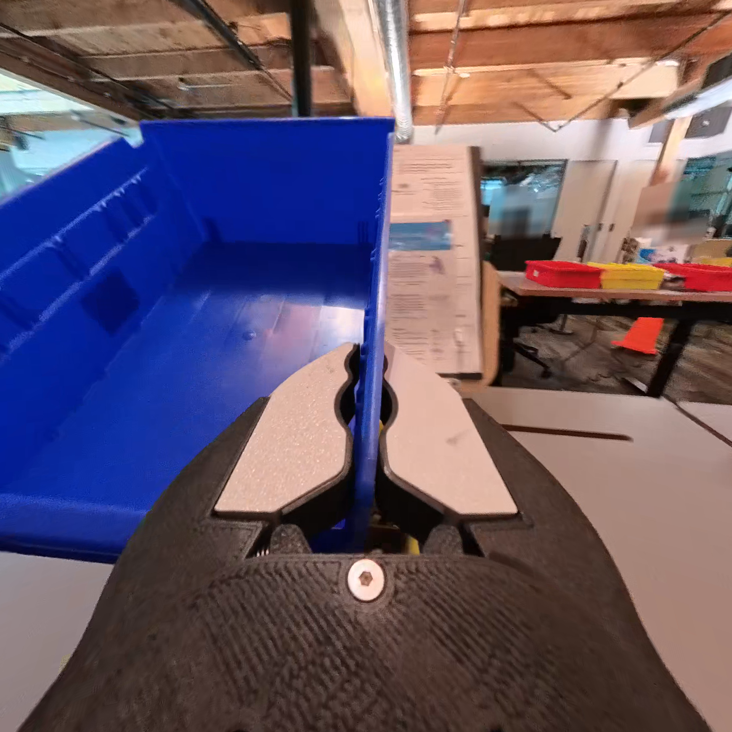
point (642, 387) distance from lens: 86.2 inches
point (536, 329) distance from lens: 140.6 inches
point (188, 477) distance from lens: 2.8 inches
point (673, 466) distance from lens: 18.9 inches
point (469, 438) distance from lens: 3.2 inches
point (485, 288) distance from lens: 20.8 inches
